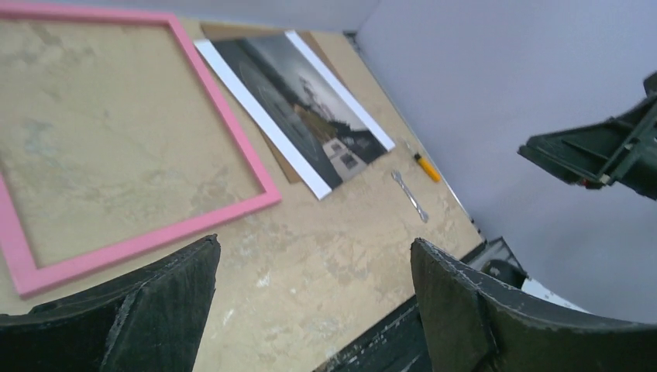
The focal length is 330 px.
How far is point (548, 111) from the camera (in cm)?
71.2
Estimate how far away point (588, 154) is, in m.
0.367
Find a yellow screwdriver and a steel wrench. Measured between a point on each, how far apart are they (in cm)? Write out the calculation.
Yellow screwdriver: at (425, 164), depth ~ 82.8 cm
Steel wrench: at (395, 173), depth ~ 77.1 cm
Offset in the image plane ~ 9.0 cm
Depth offset = 82.8 - 77.1 = 5.7 cm
Total distance = sqrt(offset in the image plane**2 + depth offset**2) = sqrt(9.0**2 + 5.7**2) = 10.7 cm
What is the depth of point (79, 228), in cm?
40.3
